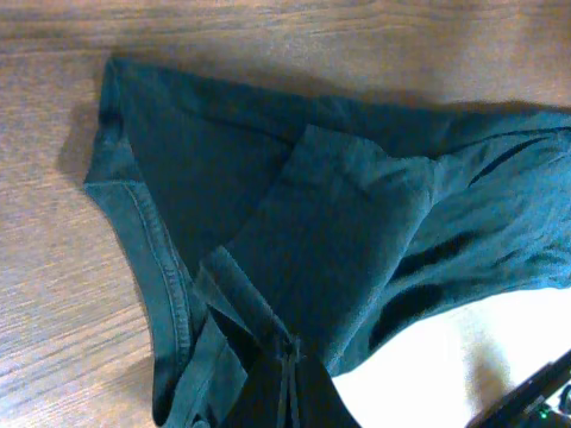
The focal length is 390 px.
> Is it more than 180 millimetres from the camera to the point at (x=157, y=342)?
Yes
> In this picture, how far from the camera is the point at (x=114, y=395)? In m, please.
I'd say 0.233 metres.
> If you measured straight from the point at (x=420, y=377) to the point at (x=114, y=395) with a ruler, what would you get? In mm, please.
Close to 301 millimetres.
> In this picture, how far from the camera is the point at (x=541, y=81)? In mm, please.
Its depth is about 359 millimetres.
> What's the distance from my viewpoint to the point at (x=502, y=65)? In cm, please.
32.4 centimetres.
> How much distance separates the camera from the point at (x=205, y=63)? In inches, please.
The camera is 8.1 inches from the point at (x=205, y=63).
